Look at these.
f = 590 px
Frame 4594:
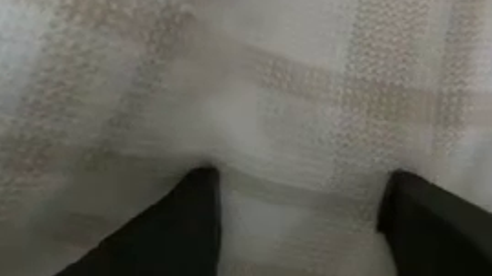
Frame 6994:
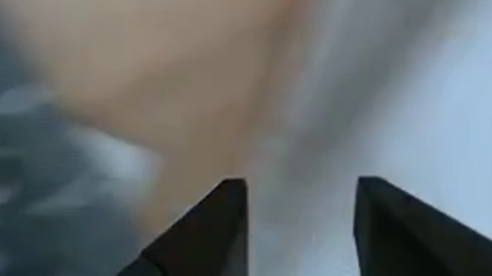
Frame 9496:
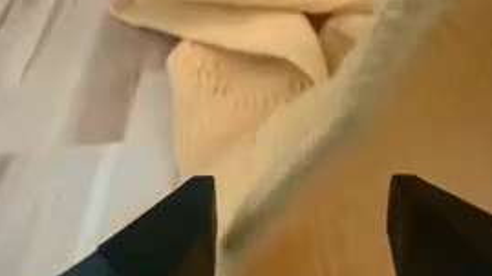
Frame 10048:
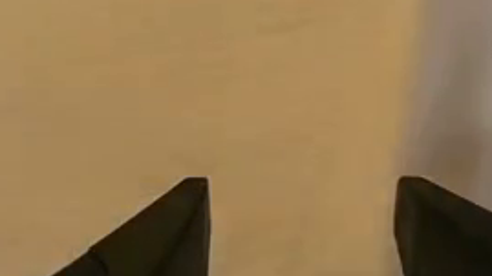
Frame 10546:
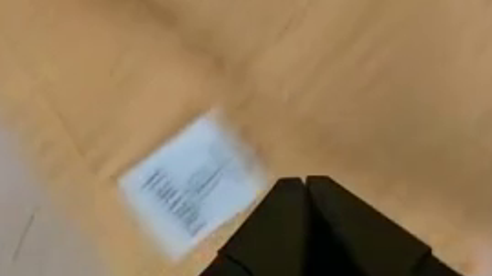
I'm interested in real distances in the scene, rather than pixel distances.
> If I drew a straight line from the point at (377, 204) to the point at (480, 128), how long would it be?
1.5 in
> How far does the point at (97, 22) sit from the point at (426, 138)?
3.8 in
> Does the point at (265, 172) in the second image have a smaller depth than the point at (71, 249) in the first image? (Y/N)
N
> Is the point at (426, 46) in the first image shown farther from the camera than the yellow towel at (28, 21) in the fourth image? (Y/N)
N
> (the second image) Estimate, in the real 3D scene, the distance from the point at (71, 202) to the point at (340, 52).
4.3 in
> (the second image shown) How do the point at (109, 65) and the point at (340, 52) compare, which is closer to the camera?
the point at (109, 65)
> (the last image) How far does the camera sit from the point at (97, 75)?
6.1 in
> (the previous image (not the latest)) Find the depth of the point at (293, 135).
7.3 in
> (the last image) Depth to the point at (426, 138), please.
6.6 in
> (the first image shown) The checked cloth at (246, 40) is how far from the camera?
4.2 in
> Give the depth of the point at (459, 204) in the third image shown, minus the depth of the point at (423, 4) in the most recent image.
-3.1 in
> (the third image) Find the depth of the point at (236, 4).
14.4 in
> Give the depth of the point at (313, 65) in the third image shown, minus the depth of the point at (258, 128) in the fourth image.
5.9 in
